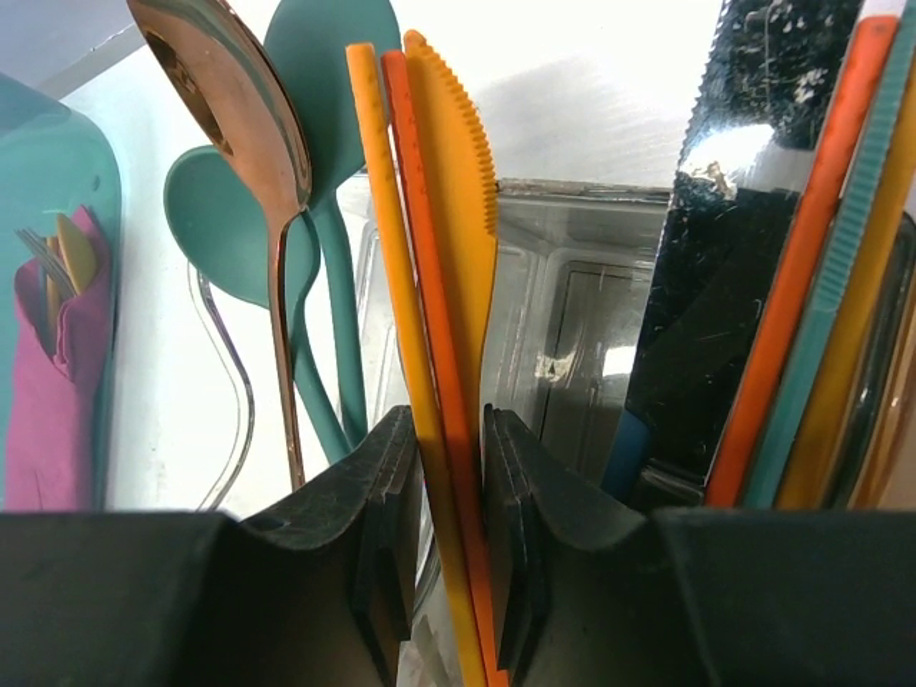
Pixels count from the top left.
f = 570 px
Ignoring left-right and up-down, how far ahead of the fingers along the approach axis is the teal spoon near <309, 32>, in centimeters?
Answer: 3.9 centimeters along the approach axis.
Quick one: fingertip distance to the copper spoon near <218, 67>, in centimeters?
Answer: That's about 9.3 centimeters.
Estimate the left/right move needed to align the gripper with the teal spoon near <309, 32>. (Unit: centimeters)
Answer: Approximately 2.7 centimeters to the left.
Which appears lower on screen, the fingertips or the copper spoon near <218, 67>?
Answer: In the photo, the fingertips appear lower than the copper spoon near <218, 67>.
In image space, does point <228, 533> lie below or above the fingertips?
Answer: In the shot, point <228, 533> is below the fingertips.
